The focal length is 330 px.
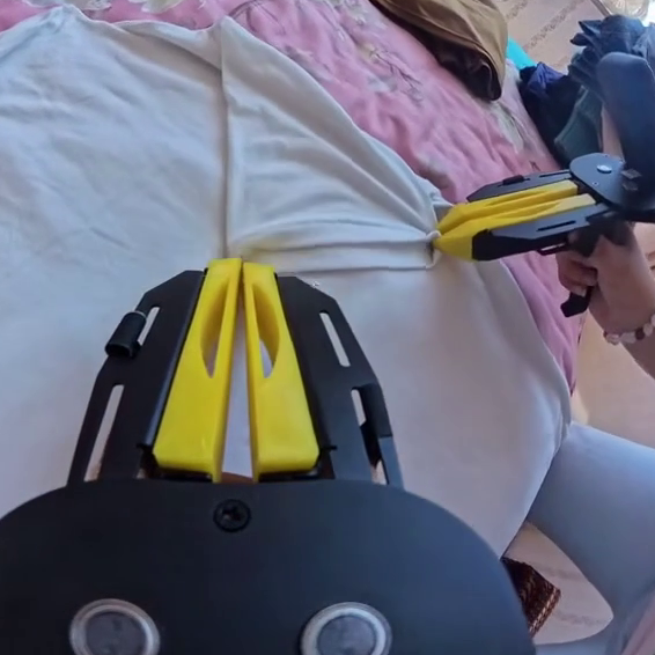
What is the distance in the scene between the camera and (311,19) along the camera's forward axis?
25.9cm

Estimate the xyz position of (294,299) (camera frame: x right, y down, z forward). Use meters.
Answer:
(-0.010, -0.009, 0.103)

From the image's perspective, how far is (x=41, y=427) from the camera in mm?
133

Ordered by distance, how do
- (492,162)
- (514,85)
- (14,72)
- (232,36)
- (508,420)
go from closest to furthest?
(14,72) < (232,36) < (508,420) < (492,162) < (514,85)

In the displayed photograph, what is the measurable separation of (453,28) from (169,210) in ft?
1.643

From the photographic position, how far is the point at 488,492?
281mm

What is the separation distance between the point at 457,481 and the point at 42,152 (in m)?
0.401

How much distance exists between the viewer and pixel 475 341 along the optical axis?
0.914 ft

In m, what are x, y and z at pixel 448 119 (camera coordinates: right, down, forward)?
(0.160, -0.236, 0.337)

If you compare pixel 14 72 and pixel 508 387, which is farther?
pixel 508 387

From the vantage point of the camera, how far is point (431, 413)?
248mm

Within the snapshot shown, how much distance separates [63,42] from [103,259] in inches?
7.81

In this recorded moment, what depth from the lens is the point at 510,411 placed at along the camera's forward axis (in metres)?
0.300

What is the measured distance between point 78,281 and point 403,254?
22.6 centimetres

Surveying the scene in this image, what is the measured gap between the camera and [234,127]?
202mm

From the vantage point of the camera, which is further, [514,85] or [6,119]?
[514,85]

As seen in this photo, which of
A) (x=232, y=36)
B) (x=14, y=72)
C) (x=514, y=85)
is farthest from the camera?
(x=514, y=85)

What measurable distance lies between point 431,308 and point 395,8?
457mm

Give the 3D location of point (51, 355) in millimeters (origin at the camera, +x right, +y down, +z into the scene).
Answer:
(-151, 24, 140)

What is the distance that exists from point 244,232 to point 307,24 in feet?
0.882

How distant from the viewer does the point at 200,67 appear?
0.191m

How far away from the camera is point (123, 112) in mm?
162

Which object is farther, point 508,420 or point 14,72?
point 508,420
